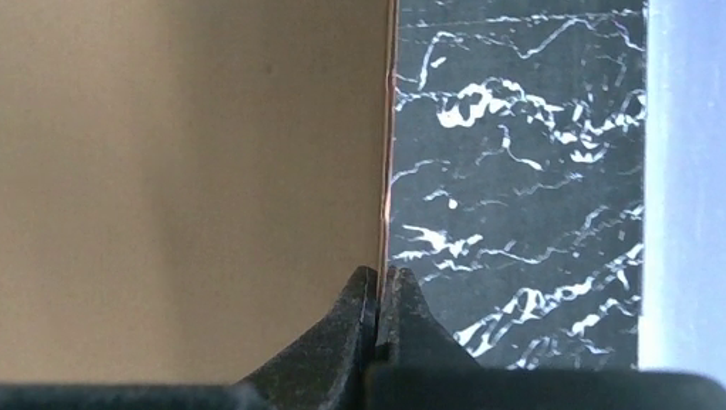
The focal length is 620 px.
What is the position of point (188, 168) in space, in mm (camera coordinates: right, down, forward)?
(-57, -12, 208)

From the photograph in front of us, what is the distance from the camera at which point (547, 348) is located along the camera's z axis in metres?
0.472

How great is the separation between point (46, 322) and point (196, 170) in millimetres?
84

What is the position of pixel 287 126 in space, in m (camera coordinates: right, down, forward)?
(-0.024, -0.025, 0.200)

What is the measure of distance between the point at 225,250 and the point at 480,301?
0.258m

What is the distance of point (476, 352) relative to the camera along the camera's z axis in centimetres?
43.5

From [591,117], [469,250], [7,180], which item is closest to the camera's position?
[7,180]

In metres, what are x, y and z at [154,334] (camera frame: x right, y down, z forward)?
(-0.072, 0.045, 0.221)

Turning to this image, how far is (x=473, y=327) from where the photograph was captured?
429 millimetres

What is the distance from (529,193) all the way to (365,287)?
0.329m

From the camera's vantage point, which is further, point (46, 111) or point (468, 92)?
point (468, 92)

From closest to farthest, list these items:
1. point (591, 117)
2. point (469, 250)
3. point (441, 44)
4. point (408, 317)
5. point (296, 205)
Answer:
point (408, 317)
point (296, 205)
point (441, 44)
point (469, 250)
point (591, 117)

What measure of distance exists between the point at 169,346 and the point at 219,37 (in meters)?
0.107

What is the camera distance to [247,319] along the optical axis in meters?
0.212

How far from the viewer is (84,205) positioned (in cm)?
21.8

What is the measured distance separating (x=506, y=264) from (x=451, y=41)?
16.2cm

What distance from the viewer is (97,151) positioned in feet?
0.701

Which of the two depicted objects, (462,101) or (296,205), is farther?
(462,101)

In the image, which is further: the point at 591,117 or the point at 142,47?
the point at 591,117

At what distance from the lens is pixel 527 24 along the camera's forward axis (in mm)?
400

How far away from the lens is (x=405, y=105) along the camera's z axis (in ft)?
1.202

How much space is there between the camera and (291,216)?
20.4 centimetres

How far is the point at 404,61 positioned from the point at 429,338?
0.940ft
